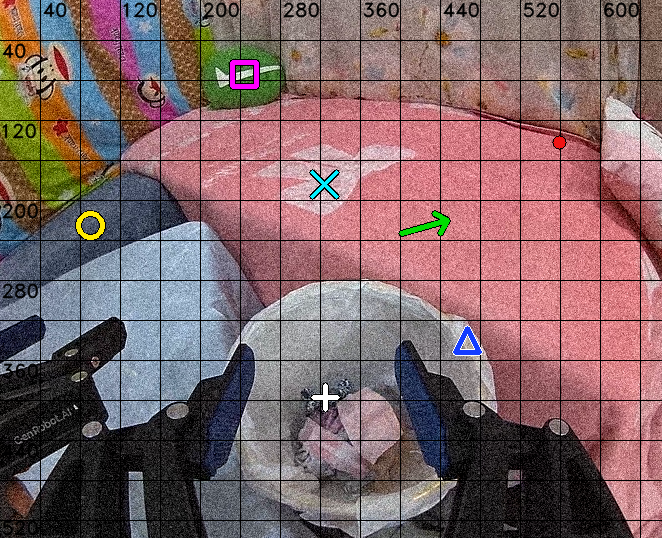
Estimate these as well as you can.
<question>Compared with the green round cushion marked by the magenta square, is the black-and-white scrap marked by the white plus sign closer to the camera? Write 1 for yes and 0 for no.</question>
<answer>1</answer>
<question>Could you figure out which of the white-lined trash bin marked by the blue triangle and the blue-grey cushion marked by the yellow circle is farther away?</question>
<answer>The blue-grey cushion.</answer>
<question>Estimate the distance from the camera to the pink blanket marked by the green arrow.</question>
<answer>38.2 centimetres.</answer>
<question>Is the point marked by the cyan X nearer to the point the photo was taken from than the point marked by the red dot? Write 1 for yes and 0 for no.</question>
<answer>1</answer>
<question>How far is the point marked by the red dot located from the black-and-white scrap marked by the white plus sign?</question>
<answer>77.7 centimetres.</answer>
